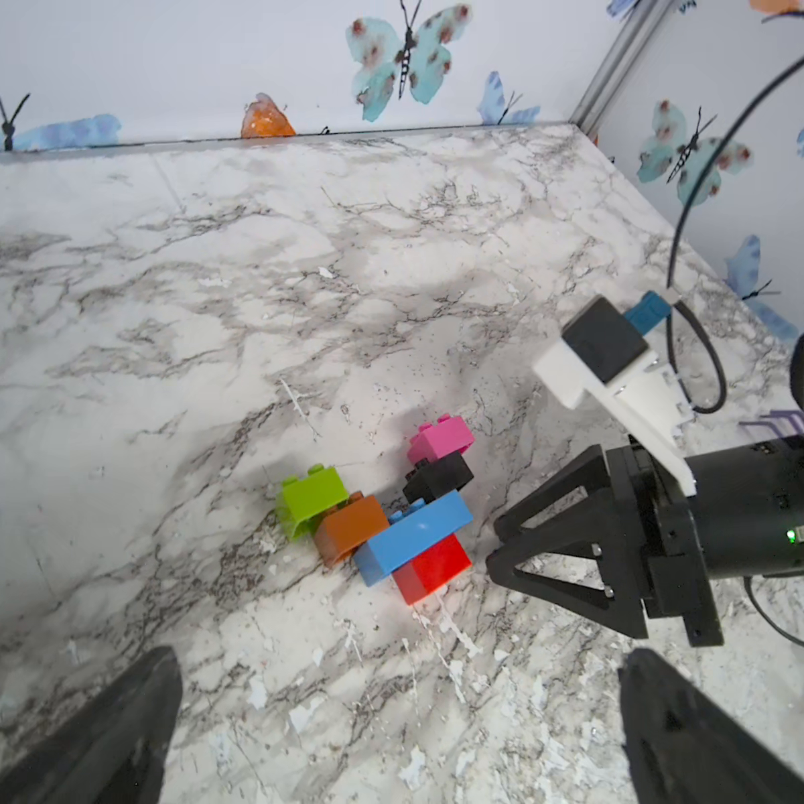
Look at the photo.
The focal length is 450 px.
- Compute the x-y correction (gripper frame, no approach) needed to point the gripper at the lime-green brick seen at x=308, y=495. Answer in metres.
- To line the gripper up with the lime-green brick seen at x=308, y=495 in its own frame, it should move 0.046 metres to the left and 0.056 metres down.
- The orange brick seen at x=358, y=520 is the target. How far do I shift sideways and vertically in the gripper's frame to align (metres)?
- In the gripper's frame, pointing the fingers straight at the orange brick seen at x=358, y=520 calls for a shift of 0.020 metres to the left and 0.068 metres down.
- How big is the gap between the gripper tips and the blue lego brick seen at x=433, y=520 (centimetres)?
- Distance is 15.4 centimetres.
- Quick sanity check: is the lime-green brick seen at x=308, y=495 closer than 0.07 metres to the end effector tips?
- No
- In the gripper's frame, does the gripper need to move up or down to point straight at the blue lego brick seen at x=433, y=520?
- In the gripper's own frame, pointing straight at the blue lego brick seen at x=433, y=520 requires the gripper to move down.
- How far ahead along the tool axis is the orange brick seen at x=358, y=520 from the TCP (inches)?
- About 4.9 inches, forward only.
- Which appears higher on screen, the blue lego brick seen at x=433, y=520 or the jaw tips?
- The blue lego brick seen at x=433, y=520 is higher in the image.
